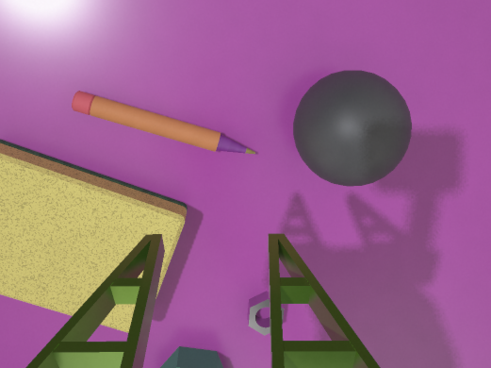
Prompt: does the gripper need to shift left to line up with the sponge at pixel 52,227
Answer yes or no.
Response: Yes

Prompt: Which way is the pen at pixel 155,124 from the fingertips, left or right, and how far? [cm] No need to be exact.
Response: 4 cm to the left

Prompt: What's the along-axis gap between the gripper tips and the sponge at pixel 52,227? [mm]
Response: 90 mm

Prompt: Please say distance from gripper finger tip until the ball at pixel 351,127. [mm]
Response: 114 mm

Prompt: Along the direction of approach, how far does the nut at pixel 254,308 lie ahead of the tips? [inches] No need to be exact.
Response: 3 in

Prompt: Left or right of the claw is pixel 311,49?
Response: Right

